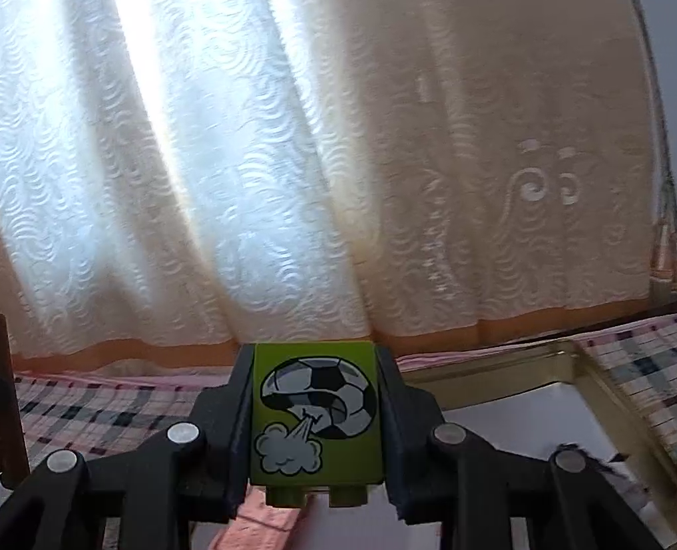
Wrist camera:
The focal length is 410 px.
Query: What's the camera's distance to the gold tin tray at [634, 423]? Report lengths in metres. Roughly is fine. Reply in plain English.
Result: The gold tin tray at [634, 423] sits 0.19 m from the camera.
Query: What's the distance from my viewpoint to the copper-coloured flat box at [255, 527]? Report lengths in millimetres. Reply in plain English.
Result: Looking through the camera, the copper-coloured flat box at [255, 527] is about 204 mm away.
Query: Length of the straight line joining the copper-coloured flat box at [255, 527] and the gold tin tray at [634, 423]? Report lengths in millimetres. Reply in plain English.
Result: The actual distance between the copper-coloured flat box at [255, 527] and the gold tin tray at [634, 423] is close to 234 mm.
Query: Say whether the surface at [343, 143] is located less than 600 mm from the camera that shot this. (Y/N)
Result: Y
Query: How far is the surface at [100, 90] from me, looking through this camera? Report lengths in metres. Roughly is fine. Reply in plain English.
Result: The distance between the lens and the surface at [100, 90] is 0.31 m.
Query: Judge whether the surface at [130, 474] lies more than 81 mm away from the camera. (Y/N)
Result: N
